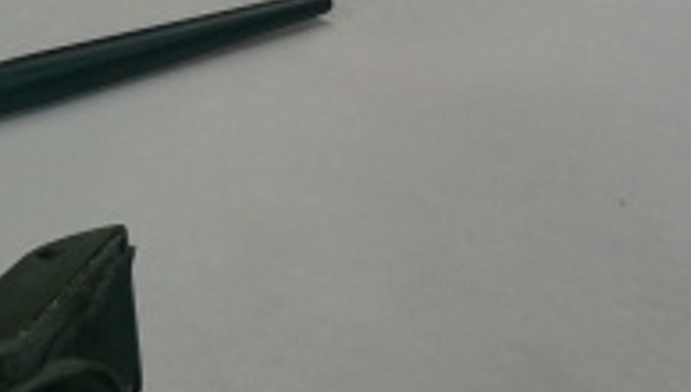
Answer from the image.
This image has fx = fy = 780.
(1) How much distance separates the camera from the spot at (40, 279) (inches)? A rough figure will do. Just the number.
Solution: 3
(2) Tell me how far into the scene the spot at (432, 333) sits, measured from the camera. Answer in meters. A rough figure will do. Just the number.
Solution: 0.16
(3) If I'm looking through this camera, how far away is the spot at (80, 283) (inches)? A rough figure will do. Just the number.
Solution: 3
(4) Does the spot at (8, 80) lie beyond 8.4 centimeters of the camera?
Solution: yes
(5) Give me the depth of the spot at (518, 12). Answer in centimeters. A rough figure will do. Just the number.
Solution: 21
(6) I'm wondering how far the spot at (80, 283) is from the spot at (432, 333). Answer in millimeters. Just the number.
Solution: 93
